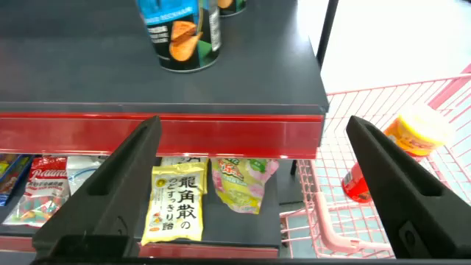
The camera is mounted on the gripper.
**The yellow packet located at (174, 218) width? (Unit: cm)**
12.0

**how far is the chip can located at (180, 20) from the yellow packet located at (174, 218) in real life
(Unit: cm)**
44.0

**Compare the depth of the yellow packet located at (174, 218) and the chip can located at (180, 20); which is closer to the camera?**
chip can

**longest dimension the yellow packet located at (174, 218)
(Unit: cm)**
17.5

